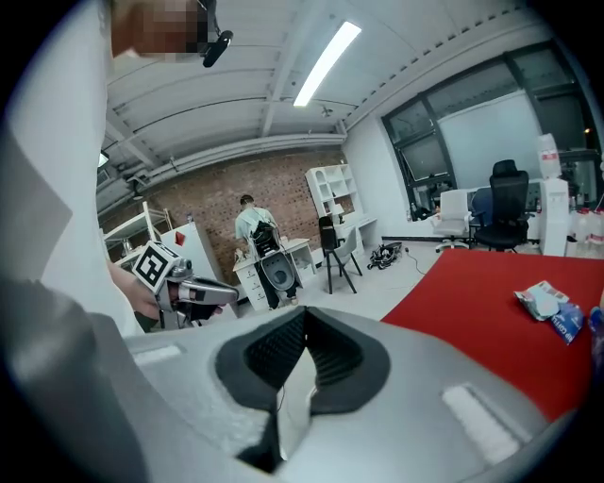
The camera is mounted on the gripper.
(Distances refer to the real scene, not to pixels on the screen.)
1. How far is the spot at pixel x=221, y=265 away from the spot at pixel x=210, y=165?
Roughly 1751 mm in a straight line.
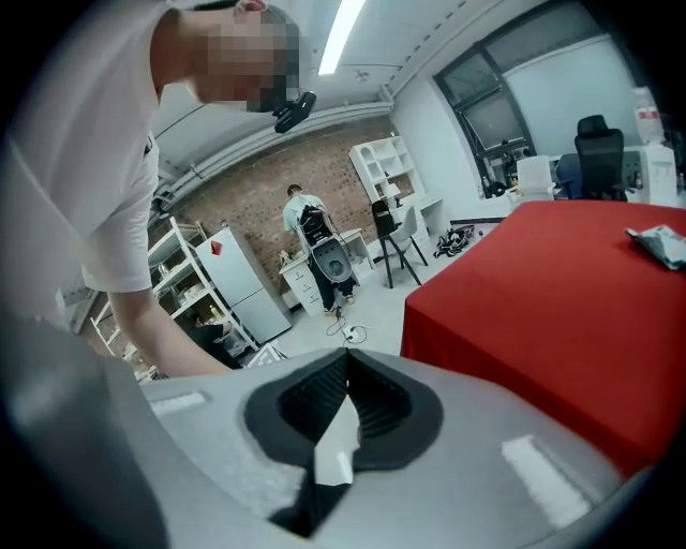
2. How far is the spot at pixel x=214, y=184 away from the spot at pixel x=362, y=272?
Roughly 2622 mm in a straight line.
